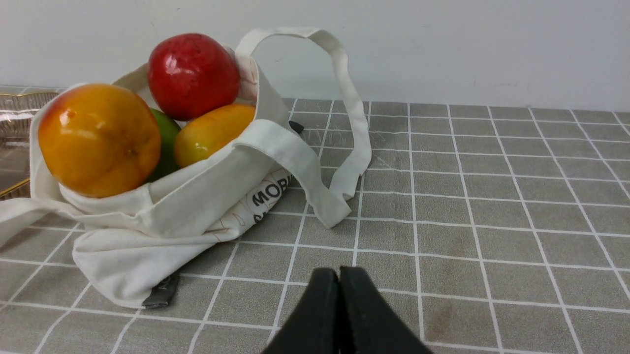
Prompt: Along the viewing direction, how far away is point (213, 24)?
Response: About 55.3 cm

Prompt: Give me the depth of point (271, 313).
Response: About 30.8 cm

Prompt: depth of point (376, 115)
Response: About 55.8 cm

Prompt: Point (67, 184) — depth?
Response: About 30.9 cm

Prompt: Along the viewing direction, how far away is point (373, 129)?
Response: About 52.9 cm

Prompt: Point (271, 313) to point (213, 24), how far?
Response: About 38.8 cm

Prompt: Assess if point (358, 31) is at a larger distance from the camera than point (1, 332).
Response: Yes

